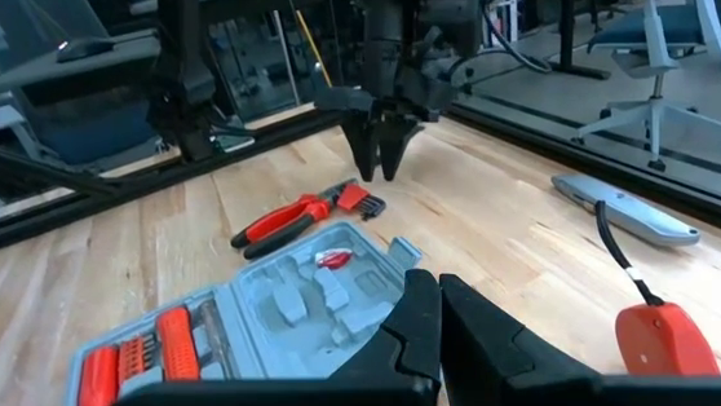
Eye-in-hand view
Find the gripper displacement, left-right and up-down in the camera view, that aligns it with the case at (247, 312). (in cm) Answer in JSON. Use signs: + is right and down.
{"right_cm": -13.9, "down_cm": 13.6}
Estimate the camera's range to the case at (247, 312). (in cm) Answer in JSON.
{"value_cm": 34.6}
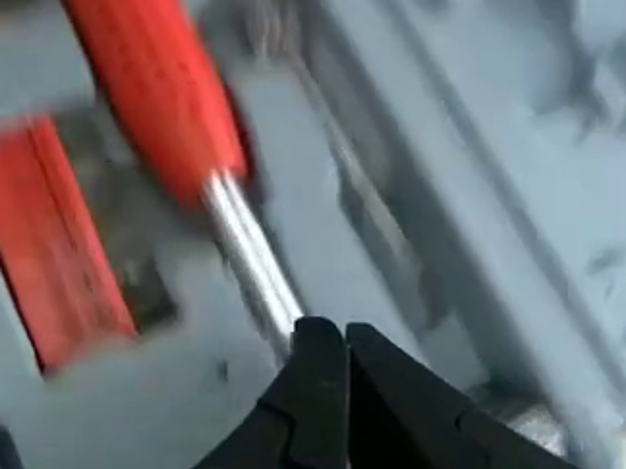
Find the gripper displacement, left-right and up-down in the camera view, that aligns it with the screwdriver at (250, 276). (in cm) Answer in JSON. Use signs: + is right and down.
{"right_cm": -1.8, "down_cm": -0.9}
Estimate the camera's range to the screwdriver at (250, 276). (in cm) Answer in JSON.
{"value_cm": 11.7}
